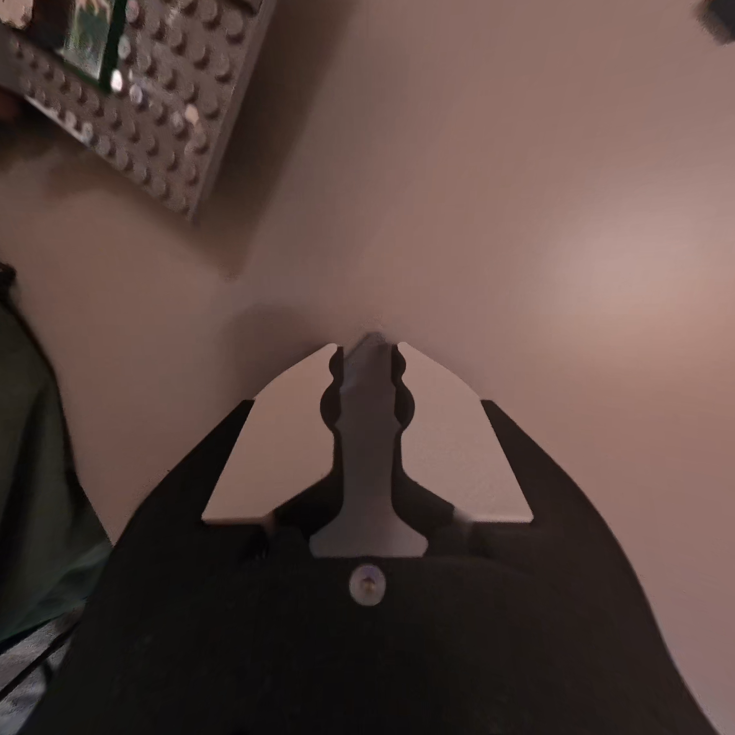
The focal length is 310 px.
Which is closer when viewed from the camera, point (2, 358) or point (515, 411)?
point (515, 411)

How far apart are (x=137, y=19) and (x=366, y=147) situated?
3.31 inches

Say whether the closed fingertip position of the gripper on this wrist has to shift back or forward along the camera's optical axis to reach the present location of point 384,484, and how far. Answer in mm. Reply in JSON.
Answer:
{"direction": "forward", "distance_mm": 24}

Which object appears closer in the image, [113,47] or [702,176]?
[113,47]

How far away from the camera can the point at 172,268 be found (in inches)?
6.74

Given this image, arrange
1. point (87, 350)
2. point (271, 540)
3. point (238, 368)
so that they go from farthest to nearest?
point (87, 350) → point (238, 368) → point (271, 540)

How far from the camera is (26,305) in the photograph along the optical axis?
20.0 centimetres

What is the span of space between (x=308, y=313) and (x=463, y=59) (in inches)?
4.84

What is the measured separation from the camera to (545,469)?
0.073m

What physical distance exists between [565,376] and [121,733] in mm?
160

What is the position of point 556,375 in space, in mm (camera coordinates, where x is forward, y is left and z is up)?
(139, -85, -4)

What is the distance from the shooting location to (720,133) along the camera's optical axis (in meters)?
0.111

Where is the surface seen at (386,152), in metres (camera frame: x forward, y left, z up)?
(0.136, -0.009, 0.095)

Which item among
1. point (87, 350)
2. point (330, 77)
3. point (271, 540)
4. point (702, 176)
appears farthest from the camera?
point (87, 350)

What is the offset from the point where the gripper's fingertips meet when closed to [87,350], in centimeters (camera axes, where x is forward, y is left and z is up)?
(5.2, 17.8, 0.3)

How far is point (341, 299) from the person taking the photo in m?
0.154

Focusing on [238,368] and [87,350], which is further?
[87,350]

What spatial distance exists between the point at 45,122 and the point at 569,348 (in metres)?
0.297

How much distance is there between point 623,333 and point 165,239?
22.8 centimetres

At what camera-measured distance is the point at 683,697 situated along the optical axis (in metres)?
0.042

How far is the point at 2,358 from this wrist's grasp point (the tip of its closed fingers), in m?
0.224

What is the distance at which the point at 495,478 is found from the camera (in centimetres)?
7.1

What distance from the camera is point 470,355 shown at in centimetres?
14.5

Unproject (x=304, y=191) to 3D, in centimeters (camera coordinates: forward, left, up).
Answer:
(14.7, 3.0, 8.4)

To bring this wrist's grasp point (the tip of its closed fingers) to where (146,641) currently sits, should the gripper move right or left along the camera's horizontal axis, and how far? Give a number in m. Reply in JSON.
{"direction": "left", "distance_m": 0.031}

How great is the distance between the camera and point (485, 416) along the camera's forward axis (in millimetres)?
88

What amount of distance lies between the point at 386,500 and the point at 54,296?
0.784ft
